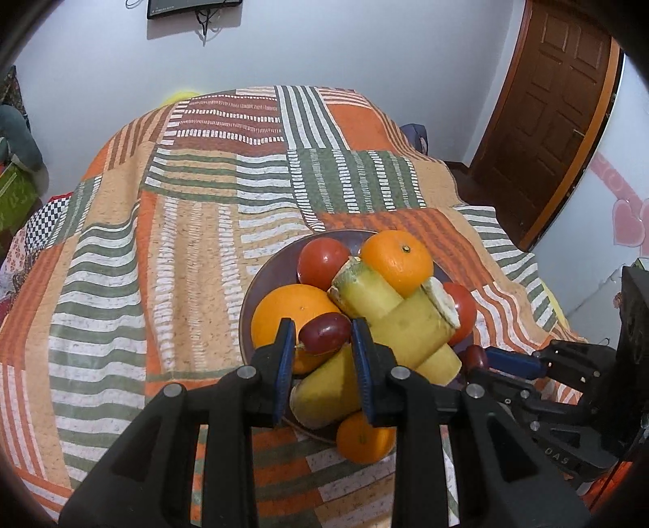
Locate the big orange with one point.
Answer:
[284, 313]

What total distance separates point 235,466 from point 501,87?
7.562 feet

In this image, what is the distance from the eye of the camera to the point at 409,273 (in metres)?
0.179

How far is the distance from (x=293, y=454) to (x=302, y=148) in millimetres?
383

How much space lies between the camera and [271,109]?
40.4 cm

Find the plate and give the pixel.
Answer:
(254, 297)

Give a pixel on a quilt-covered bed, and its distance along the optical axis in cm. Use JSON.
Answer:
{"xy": [183, 244], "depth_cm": 21.0}

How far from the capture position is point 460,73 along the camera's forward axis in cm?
115.5

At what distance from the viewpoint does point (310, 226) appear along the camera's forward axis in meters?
0.281

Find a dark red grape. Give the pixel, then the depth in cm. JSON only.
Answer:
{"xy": [325, 333], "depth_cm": 11.6}

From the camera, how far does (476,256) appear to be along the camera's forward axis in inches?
10.66

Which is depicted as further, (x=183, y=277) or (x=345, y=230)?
(x=345, y=230)

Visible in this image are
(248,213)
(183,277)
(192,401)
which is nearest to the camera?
(192,401)

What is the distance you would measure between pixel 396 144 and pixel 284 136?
24.8cm

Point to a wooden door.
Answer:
(556, 102)

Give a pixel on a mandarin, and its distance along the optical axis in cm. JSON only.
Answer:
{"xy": [365, 441], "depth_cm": 10.7}

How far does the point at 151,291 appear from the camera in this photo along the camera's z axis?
0.541 feet

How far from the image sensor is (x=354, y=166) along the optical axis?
1.189 feet

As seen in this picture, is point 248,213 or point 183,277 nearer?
point 183,277

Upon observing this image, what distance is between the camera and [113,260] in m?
0.193

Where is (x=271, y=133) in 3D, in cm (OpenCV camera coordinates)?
(-9.0, -21.4, 37.0)

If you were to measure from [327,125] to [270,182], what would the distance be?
0.189 meters

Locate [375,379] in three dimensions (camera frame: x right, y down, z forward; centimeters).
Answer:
(1.7, 4.1, 7.8)
